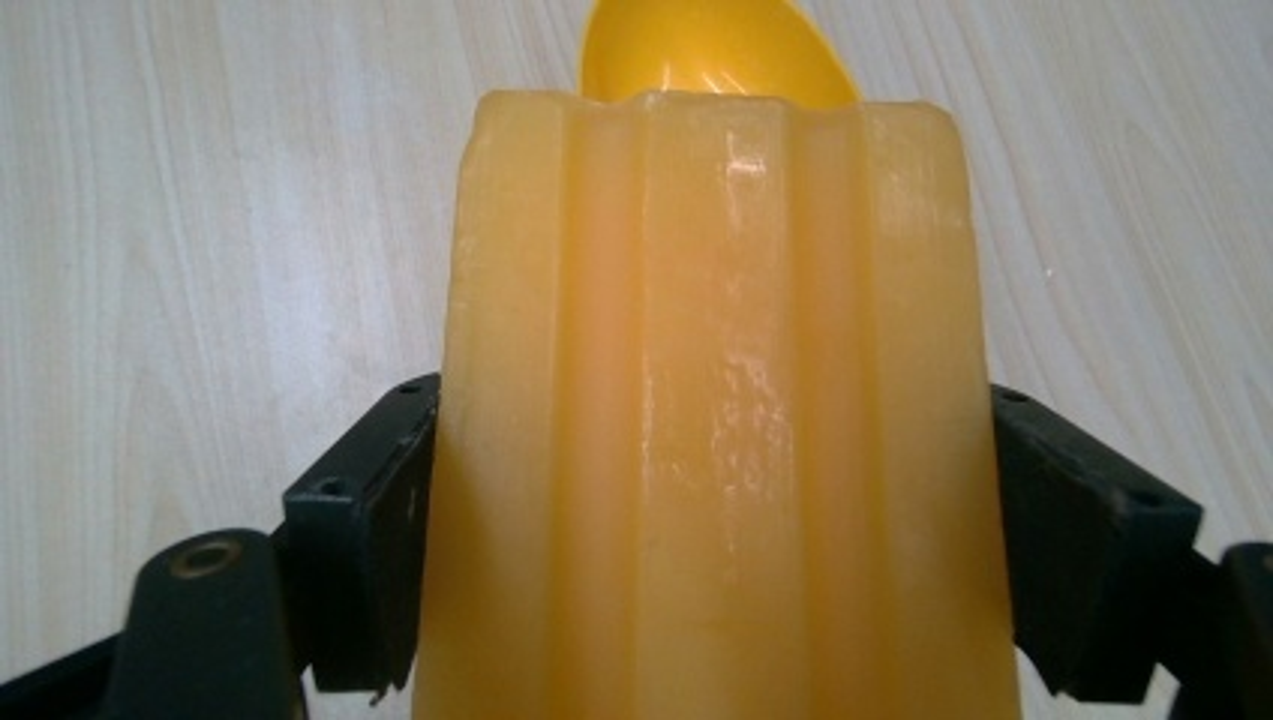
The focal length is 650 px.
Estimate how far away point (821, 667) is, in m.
0.075
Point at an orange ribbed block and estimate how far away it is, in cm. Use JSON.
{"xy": [719, 544], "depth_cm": 7.6}
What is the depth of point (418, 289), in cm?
21.5
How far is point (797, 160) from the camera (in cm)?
8.5
